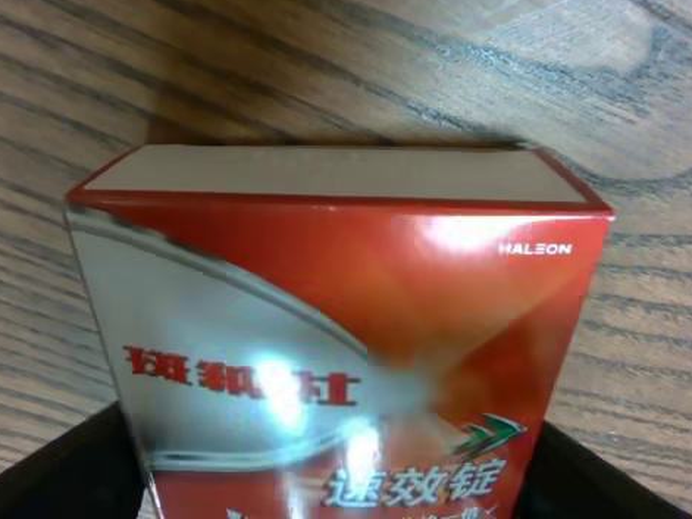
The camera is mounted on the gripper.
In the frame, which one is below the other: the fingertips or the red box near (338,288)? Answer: The fingertips.
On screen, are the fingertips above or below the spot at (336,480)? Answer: Above.
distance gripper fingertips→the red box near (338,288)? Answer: 4.4 cm.
